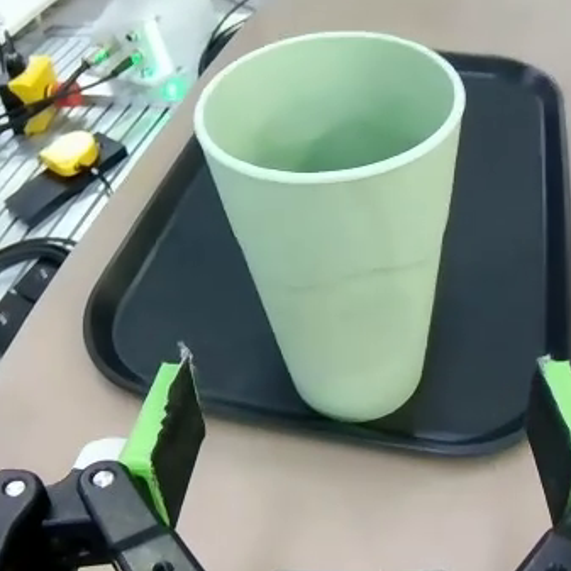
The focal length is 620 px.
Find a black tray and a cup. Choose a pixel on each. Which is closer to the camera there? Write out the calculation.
Black tray: at (173, 285), depth: about 35.2 cm
Cup: at (329, 131), depth: about 25.0 cm
Comparison: 25.0 < 35.2
Closer: cup
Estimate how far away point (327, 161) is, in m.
0.261
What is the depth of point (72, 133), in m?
0.680
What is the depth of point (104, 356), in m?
0.302
